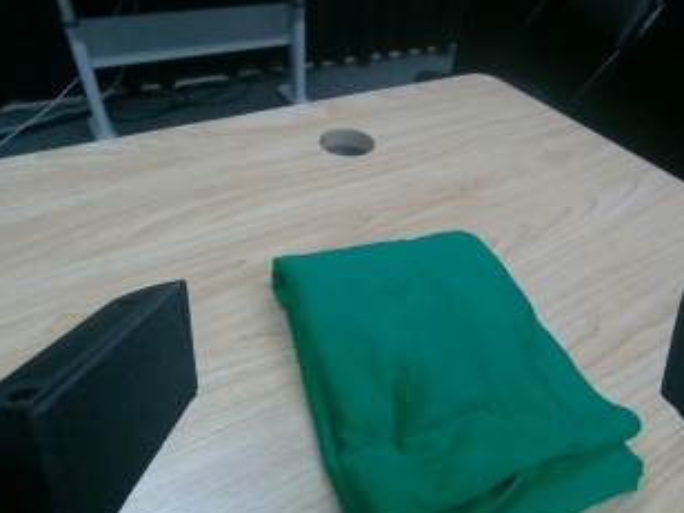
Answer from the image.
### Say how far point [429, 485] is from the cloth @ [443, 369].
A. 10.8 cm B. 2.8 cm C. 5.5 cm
C

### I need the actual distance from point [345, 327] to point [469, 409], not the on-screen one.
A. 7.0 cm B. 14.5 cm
A

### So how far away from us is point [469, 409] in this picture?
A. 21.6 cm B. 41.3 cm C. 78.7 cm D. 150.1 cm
A

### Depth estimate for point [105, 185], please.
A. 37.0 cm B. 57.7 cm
A

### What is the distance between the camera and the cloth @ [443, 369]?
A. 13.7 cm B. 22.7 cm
B

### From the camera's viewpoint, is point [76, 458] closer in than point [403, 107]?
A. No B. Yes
B

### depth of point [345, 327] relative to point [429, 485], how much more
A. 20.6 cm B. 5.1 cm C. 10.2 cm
B

